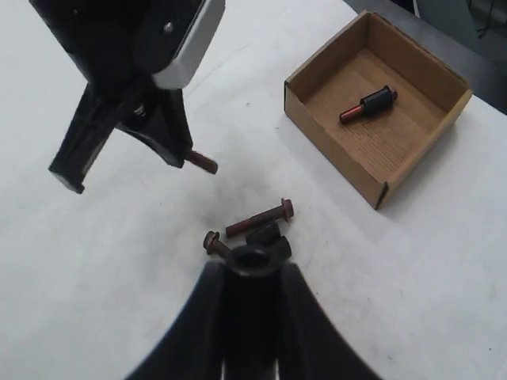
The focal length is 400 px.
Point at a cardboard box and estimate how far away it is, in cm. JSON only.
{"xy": [375, 150], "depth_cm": 36.9}
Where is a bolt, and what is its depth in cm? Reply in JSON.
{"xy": [283, 211], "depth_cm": 34.3}
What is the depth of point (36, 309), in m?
0.340
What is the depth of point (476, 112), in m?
0.373
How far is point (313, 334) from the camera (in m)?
0.087
